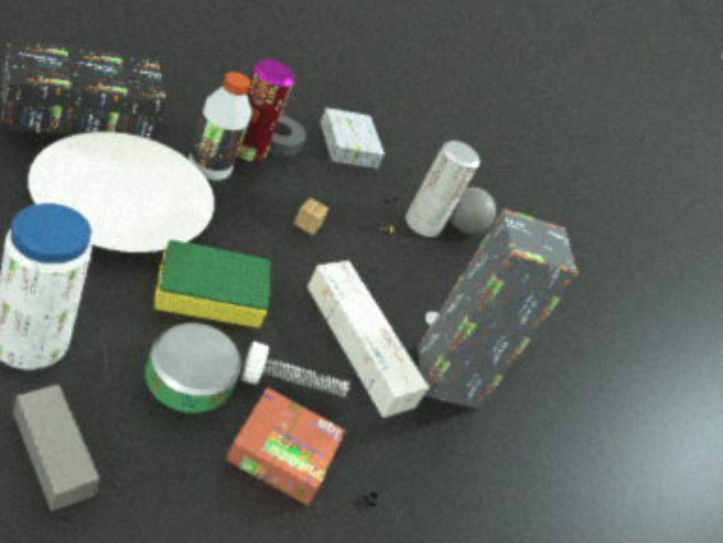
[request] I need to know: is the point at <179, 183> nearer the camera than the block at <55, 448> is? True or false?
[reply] false
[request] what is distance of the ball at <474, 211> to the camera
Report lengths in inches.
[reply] 42.9 inches
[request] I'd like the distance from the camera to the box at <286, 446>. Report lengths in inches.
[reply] 29.7 inches
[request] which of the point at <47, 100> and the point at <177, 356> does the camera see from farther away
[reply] the point at <47, 100>
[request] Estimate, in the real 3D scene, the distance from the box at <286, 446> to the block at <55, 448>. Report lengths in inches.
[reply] 7.6 inches
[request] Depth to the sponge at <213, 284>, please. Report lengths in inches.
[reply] 33.5 inches
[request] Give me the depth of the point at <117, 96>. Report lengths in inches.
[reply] 37.8 inches
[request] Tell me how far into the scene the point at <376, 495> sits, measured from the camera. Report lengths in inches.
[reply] 30.8 inches
